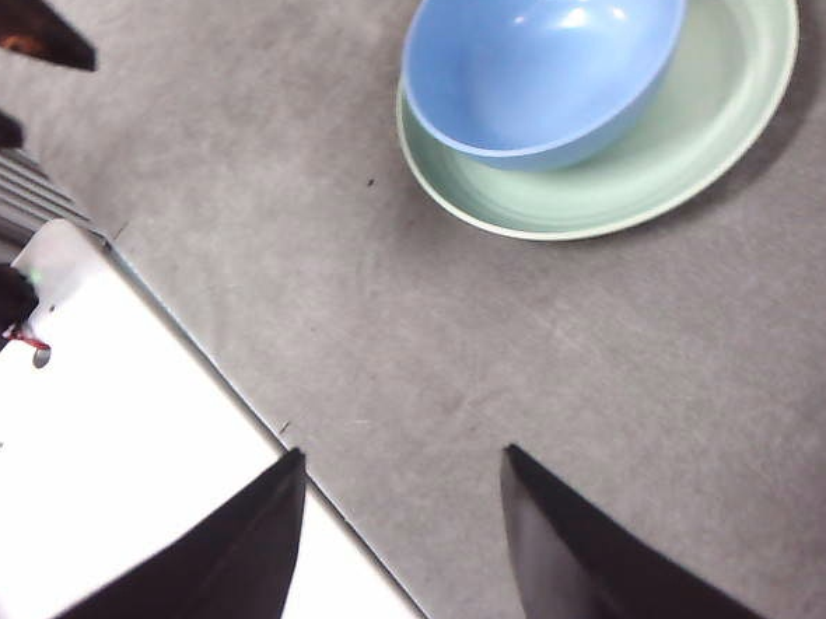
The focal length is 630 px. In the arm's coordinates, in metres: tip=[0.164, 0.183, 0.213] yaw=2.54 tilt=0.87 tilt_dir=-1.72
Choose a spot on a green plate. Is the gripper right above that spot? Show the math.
Green plate: pixel (720, 94)
Spot straight below the gripper: (594, 533)
Gap right in the picture ≈ 0.082 m
Gap up in the picture ≈ 0.197 m
Picture right, in the arm's axes = (cos(yaw), sin(yaw)) = (cos(2.54), sin(2.54)) = (-0.824, 0.566)
Picture up, in the arm's axes = (-sin(yaw), cos(yaw)) = (-0.566, -0.824)
Move = gap right × picture right + gap up × picture up = 0.082 × (-0.824, 0.566) + 0.197 × (-0.566, -0.824) = (-0.179, -0.116) m
Target = tip + move = (0.164, 0.183) + (-0.179, -0.116) = (-0.015, 0.067) m
Length of the move = √((-0.179)² + (-0.116)²) = 0.213 m
Lined up (within 0.02 m)? 0.213 ≥ 0.02, so no
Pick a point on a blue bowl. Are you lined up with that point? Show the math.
Blue bowl: pixel (527, 76)
Spot straight below the gripper: (594, 533)
Gap right in the picture ≈ -0.009 m
Gap up in the picture ≈ 0.246 m
Picture right, in the arm's axes = (cos(yaw), sin(yaw)) = (cos(2.54), sin(2.54)) = (-0.824, 0.566)
Picture up, in the arm's axes = (-sin(yaw), cos(yaw)) = (-0.566, -0.824)
Move = gap right × picture right + gap up × picture up = -0.009 × (-0.824, 0.566) + 0.246 × (-0.566, -0.824) = (-0.132, -0.208) m
Target = tip + move = (0.164, 0.183) + (-0.132, -0.208) = (0.032, -0.025) m
Length of the move = √((-0.132)² + (-0.208)²) = 0.246 m
Lined up (within 0.02 m)? 0.246 ≥ 0.02, so no
